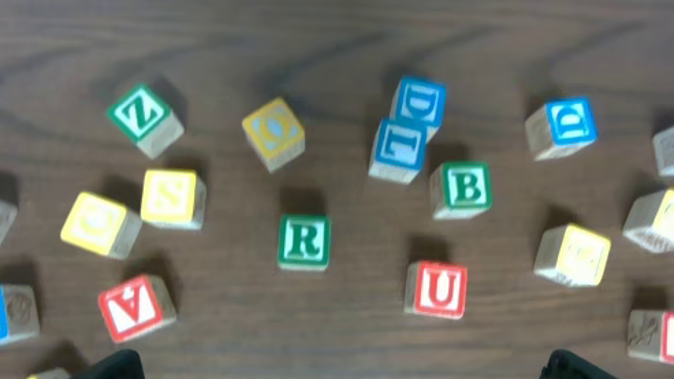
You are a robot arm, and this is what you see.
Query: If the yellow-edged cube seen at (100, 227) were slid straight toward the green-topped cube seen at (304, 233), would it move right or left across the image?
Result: Right
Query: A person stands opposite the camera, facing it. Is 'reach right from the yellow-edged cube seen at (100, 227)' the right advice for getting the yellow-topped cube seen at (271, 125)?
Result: No
